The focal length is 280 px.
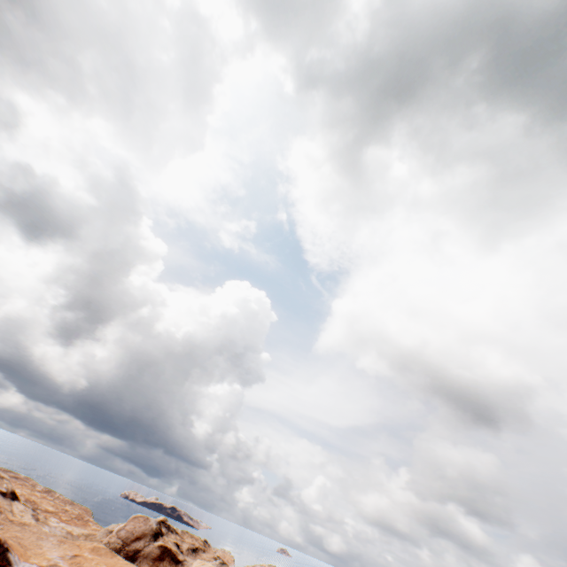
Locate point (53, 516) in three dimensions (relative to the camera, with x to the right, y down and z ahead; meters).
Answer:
(-33.50, 34.02, 41.31)

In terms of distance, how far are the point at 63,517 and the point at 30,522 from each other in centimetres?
2174

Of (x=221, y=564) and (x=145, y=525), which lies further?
(x=145, y=525)

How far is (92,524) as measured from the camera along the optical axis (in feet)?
149

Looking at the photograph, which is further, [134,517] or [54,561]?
[134,517]

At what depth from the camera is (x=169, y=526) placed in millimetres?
45656

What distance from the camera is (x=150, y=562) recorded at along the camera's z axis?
117ft

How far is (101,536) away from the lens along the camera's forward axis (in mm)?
39281

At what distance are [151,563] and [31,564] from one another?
75.0 ft

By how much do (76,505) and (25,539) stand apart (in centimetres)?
3255

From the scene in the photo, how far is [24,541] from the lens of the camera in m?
23.3

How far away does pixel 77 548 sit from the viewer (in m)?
25.1

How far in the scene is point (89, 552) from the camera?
2536 cm

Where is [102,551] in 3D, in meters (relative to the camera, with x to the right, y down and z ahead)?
(-17.09, 25.29, 26.75)

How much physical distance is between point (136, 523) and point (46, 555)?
71.8 feet

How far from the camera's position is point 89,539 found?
38125 mm

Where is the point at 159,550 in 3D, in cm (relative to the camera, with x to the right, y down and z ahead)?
(-1598, 3454, 3666)

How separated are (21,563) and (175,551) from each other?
24.4 m

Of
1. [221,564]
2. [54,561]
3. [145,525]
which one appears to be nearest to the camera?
[54,561]

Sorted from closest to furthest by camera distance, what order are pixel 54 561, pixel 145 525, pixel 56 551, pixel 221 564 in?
pixel 54 561, pixel 56 551, pixel 221 564, pixel 145 525

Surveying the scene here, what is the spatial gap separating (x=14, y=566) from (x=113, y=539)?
26.2 metres

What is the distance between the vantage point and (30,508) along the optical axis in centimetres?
3008

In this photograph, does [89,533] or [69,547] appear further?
[89,533]
